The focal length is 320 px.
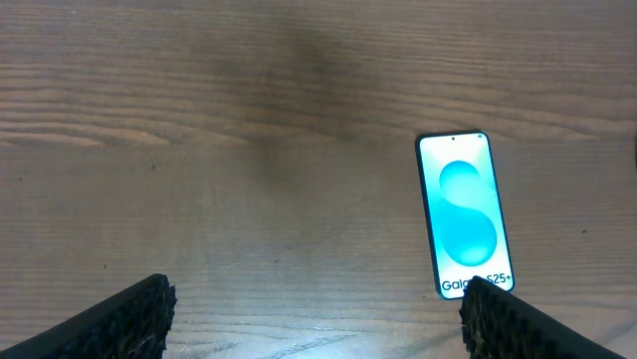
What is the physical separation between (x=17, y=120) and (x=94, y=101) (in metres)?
0.07

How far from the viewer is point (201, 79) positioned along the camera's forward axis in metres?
0.32

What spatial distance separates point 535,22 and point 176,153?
16.36 inches

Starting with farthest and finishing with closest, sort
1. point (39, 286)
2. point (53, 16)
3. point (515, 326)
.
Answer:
point (53, 16) > point (39, 286) > point (515, 326)

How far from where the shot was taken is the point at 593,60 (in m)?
0.36

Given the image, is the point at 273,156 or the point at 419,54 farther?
the point at 419,54

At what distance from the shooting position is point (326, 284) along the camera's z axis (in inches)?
11.72

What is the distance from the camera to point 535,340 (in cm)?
6.5

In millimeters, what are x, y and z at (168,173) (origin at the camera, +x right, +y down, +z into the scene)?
(-141, -6, 300)

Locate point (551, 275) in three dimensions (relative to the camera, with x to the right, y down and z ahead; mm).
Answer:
(230, 95, 319)

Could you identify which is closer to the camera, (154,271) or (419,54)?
(154,271)

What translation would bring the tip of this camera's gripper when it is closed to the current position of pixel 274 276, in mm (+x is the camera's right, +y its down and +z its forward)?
(-41, 54, 199)

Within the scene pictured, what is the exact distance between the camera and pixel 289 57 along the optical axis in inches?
12.96

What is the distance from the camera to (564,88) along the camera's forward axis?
354 mm

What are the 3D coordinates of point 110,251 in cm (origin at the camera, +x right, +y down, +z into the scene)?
(-18.6, 6.4, 28.4)

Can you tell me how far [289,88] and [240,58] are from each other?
0.06m

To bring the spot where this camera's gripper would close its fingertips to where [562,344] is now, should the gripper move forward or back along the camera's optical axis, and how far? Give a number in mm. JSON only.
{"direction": "back", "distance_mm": 36}

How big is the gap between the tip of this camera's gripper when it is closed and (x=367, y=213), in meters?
0.22

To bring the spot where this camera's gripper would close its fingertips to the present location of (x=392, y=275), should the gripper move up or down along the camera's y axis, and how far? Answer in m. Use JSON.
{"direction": "down", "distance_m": 0.056}

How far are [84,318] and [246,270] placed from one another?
23.5 centimetres

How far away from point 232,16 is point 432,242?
0.992 ft

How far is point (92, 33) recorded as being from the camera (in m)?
0.31

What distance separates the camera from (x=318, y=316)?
0.29 metres

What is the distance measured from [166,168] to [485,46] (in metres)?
0.36

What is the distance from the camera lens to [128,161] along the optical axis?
29.8cm

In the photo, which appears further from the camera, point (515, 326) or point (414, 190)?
point (414, 190)

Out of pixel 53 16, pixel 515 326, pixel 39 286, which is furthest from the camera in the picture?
pixel 53 16
